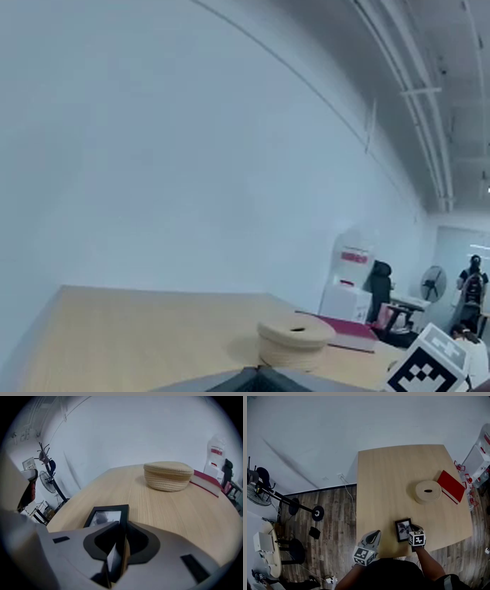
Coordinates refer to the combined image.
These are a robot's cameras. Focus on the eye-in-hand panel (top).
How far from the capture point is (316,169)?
142.2cm

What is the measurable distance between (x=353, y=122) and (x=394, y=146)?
106.9 centimetres

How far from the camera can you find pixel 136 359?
0.30 metres

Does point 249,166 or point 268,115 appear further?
point 268,115

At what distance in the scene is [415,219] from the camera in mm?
3049

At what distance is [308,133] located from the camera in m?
1.39

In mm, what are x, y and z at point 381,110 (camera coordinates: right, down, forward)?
(1476, -1023, 2209)

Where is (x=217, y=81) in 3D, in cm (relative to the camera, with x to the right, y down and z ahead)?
(-12.8, -55.0, 102.4)

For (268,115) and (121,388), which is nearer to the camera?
(121,388)

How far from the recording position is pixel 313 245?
1380mm

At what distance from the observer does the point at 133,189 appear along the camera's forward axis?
2.531ft

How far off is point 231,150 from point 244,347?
845 millimetres

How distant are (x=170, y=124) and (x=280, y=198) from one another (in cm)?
67.1

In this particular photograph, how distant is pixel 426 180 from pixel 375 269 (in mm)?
2884

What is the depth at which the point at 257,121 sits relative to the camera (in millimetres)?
1149

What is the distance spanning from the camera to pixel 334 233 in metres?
1.54
